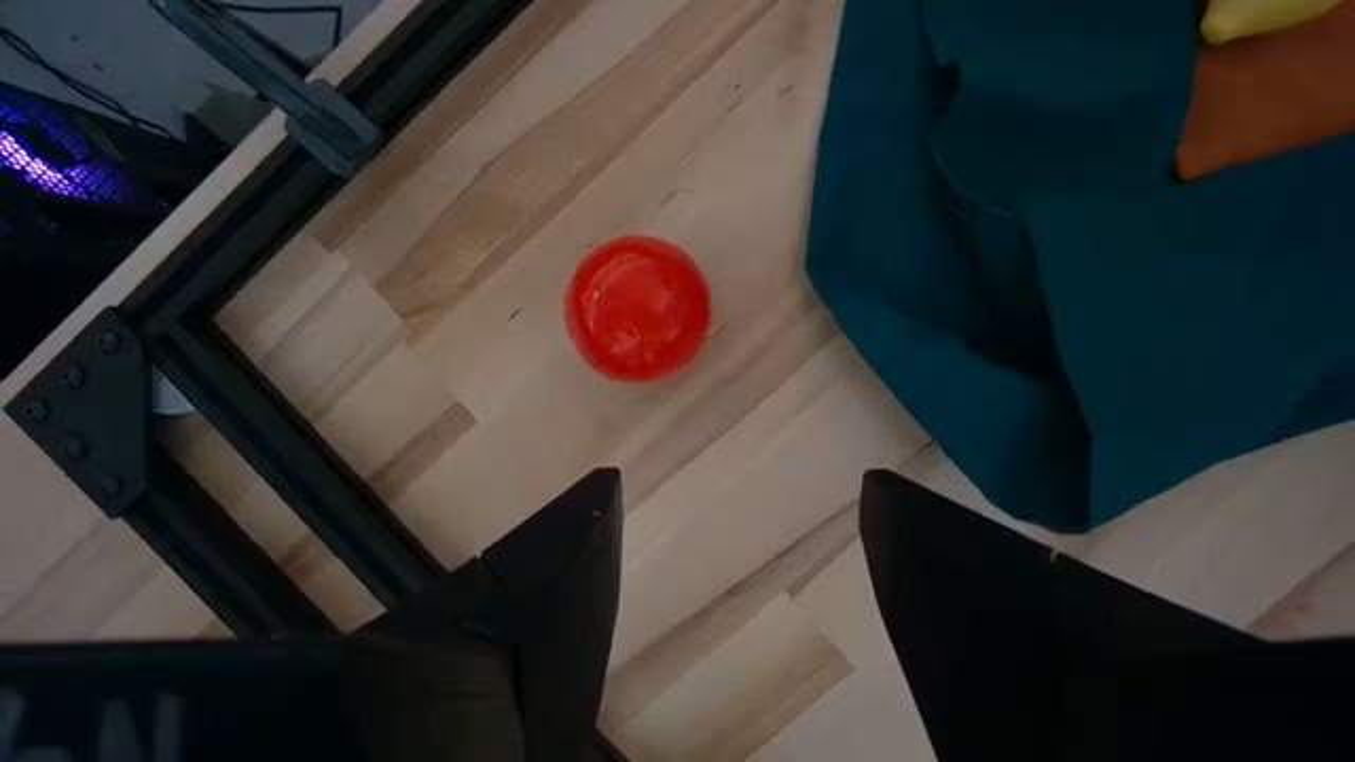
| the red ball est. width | 5.2 centimetres |
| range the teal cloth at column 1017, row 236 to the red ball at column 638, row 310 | 14.2 centimetres |
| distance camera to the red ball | 24.5 centimetres |
